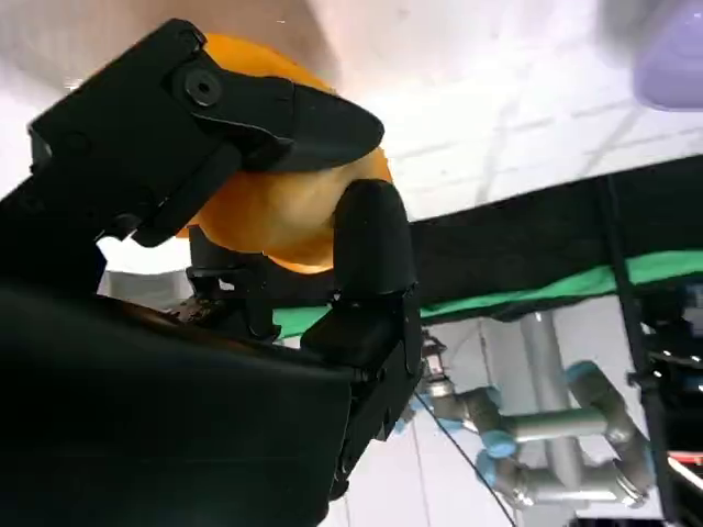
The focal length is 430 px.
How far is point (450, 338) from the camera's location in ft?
6.059

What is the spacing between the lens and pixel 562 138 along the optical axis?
12.26 inches

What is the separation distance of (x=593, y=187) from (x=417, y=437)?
1373 millimetres

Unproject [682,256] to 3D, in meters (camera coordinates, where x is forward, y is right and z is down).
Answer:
(0.716, 0.556, -0.019)

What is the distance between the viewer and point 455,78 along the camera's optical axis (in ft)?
0.663

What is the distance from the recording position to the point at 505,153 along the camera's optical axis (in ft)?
1.060

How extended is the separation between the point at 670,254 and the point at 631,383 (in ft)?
0.732

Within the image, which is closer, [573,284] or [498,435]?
[573,284]

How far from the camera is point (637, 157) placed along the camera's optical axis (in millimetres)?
390

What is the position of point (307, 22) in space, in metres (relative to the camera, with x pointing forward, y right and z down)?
(0.149, -0.016, -0.085)

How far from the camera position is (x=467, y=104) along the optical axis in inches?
9.11

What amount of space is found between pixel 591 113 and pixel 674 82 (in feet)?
0.239

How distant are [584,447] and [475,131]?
162.6 cm

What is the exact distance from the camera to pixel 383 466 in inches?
71.21

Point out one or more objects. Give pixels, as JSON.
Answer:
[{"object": "plate", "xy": [670, 54]}, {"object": "bread", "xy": [279, 202]}]

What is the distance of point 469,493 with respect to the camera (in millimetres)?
1737

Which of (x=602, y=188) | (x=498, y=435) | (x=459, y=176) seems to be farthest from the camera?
(x=498, y=435)

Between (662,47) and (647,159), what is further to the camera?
(647,159)
